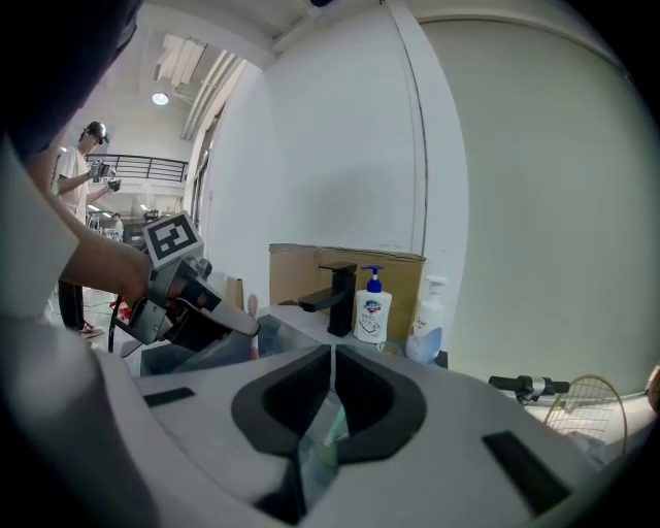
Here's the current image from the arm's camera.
Estimate the real-world distance between the spot at (249, 317) and the spot at (405, 208). Answer in meters.
approximately 0.405 meters

What's the length of the vector from the spot at (242, 336) to the spot at (221, 245)? Answer in meters.
approximately 1.297 meters

Can you tell how far the spot at (358, 343) is from the camera? Answer in meters.
approximately 0.323 meters

From this vantage point, how far off is the spot at (207, 191)? Answer in meters.
approximately 1.507 meters

